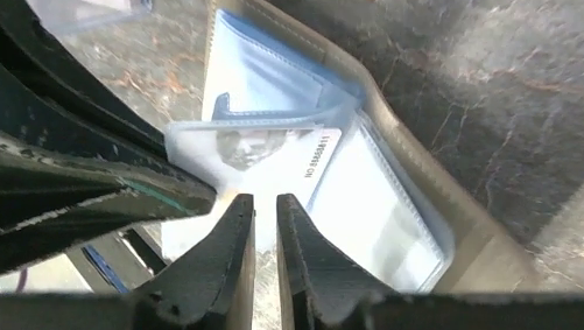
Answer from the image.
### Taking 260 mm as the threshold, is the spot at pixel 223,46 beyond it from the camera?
no

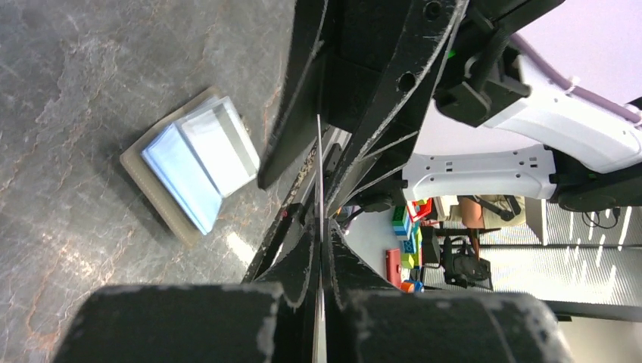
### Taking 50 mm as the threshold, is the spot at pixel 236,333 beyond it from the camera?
no

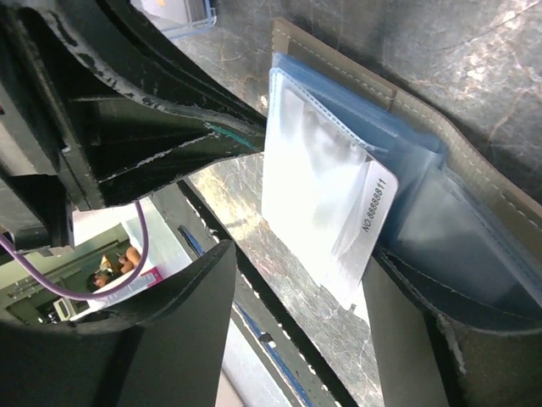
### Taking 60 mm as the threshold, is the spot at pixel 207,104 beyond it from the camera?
yes

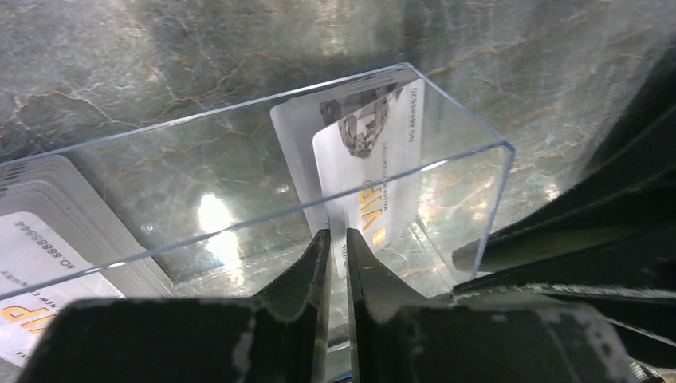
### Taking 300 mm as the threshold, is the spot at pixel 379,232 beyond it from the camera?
no

